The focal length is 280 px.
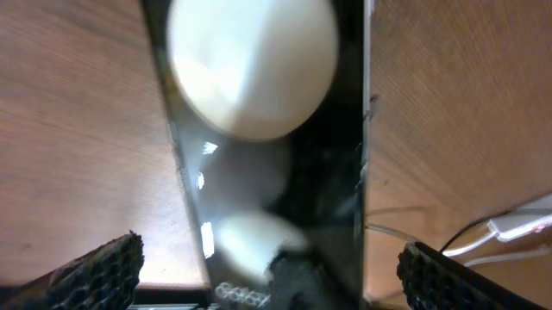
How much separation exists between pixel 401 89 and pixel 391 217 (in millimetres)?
203

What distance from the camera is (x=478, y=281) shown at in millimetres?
66

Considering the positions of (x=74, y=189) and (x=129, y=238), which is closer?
(x=129, y=238)

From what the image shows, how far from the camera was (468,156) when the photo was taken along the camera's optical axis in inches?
9.88

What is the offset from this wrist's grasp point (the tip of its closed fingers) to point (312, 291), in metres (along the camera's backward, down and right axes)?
(-0.006, 0.016, 0.014)

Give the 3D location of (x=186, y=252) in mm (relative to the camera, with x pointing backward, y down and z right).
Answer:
(-293, 102, -94)

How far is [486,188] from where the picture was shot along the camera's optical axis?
0.315 meters

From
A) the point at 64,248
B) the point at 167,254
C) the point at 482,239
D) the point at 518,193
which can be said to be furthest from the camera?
the point at 482,239

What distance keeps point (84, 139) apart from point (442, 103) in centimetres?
22.3

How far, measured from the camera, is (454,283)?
7.2 centimetres

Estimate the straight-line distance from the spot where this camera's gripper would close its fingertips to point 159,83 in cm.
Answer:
9.7

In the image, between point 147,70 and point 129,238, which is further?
point 147,70

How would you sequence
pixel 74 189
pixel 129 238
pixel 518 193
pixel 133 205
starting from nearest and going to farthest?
pixel 129 238
pixel 74 189
pixel 133 205
pixel 518 193

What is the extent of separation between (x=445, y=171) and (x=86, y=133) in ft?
0.950

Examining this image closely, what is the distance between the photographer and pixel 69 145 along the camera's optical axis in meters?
0.155

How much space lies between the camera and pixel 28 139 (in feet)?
0.478

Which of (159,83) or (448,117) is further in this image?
(448,117)

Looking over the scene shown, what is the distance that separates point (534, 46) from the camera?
0.165 metres

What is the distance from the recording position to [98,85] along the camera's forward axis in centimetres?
13.1

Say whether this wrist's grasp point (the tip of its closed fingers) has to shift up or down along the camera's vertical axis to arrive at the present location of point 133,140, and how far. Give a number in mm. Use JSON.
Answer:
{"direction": "up", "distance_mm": 42}

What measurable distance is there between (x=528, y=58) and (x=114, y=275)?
24.2 cm

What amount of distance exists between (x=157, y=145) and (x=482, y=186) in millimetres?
337

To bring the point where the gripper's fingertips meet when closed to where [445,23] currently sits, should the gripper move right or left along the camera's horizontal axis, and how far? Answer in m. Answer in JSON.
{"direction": "right", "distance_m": 0.087}

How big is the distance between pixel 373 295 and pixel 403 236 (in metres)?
0.455

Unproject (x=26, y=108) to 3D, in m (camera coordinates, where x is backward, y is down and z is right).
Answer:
(-0.132, -0.023, -0.119)

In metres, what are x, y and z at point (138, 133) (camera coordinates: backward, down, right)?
(-0.158, -0.012, -0.078)

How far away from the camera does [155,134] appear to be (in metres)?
0.160
